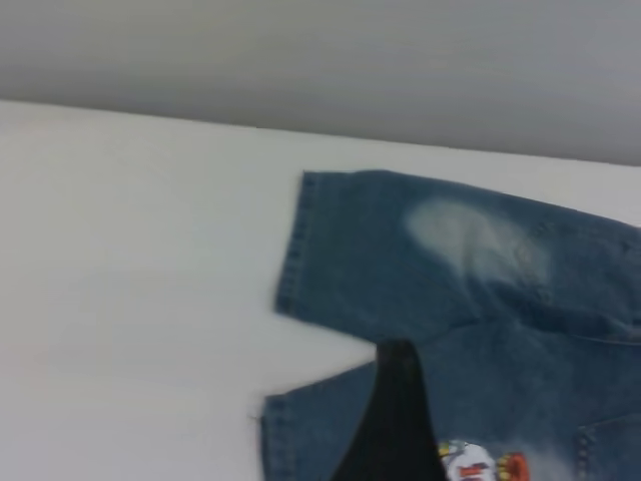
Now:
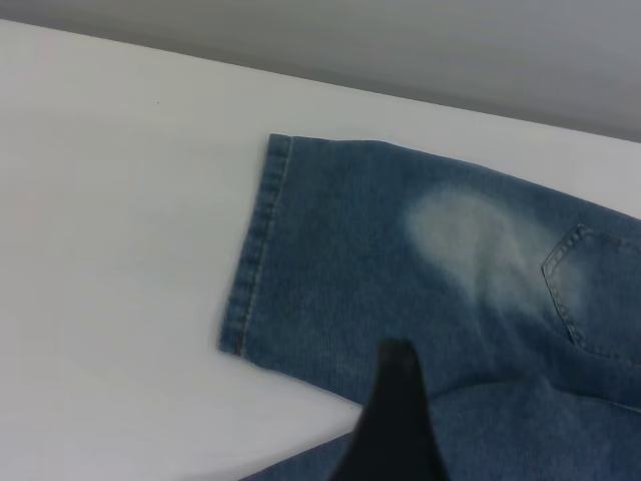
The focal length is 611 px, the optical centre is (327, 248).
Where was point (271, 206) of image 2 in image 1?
[307, 218]
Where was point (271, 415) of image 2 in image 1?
[316, 351]
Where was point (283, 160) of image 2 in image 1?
[313, 188]
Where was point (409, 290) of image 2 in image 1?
[411, 267]
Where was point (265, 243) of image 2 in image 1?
[304, 242]
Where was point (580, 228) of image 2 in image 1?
[544, 223]
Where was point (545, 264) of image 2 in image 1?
[517, 248]
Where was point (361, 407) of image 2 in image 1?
[380, 346]
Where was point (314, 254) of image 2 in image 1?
[340, 246]
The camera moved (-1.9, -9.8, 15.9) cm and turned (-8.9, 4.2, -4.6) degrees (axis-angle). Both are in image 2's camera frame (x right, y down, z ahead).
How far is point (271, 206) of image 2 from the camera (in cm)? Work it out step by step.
Match in image 1: (307, 218)
Lens distortion: small
Without the rotation = (307, 218) rotated by (8.9, -4.2, 4.6) degrees = (267, 118)
Shift in y = 118 − 206 = -88 px
Pixels from centre = 118 − 248 = -130 px
Depth = (focal length × move down − pixels from centre × move ahead) / shift = (611 × (-9.8) − (-130) × 15.9) / (-88) = (-5987.8 − (-2067)) / (-88) = -3920.8 / (-88) = 44.6 cm
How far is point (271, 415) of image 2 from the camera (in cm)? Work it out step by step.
Match in image 1: (316, 351)
Lens distortion: small
Without the rotation = (316, 351) rotated by (8.9, -4.2, 4.6) degrees = (267, 252)
Shift in y = 252 − 415 = -163 px
Pixels from centre = 252 − 248 = 4 px
Depth = (focal length × move down − pixels from centre × move ahead) / shift = (611 × (-9.8) − 4 × 15.9) / (-163) = (-5987.8 − 63.6) / (-163) = -6051.4 / (-163) = 37.1 cm
